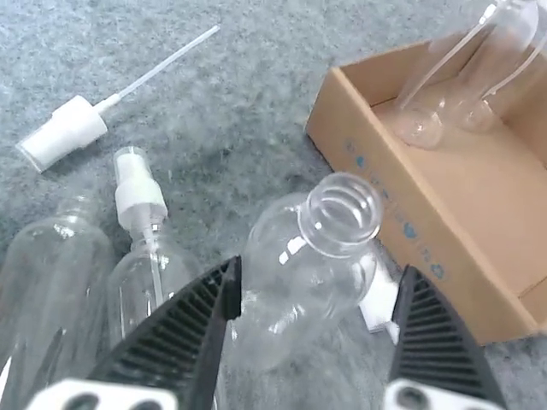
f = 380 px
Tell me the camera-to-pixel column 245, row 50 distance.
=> 27.7 cm
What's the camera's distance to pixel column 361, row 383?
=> 18.5 cm
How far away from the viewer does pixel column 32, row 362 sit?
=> 14.4 cm
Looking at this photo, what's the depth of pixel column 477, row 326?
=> 18.0 cm
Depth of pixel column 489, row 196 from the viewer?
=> 25.2 cm
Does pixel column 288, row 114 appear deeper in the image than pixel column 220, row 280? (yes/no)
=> yes
